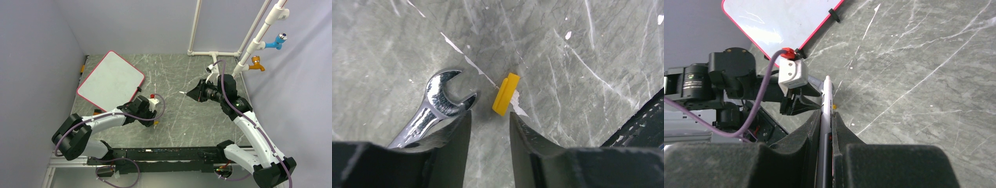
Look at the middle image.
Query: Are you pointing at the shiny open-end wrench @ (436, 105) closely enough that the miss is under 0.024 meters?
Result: No.
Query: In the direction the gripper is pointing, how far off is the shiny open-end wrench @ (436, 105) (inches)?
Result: Roughly 0.3 inches.
